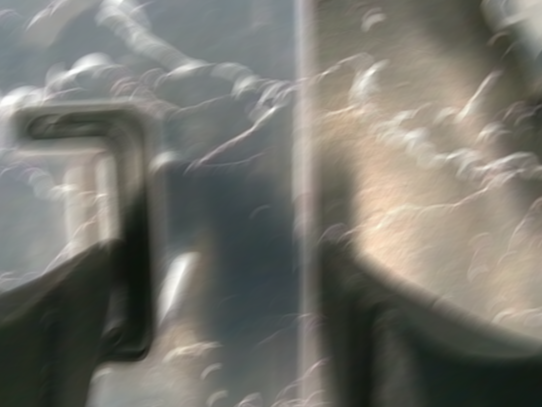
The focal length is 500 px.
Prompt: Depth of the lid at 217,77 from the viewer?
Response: 15.9 cm

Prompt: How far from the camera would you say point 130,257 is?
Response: 16.3 cm

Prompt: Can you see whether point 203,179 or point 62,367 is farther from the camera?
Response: point 203,179

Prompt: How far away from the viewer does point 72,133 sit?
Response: 16.0 cm

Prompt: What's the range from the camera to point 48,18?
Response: 15.7 cm

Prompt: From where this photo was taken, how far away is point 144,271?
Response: 16.4 cm

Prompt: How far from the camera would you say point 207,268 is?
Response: 16.8 cm

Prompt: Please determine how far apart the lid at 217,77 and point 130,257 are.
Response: 6.6 cm

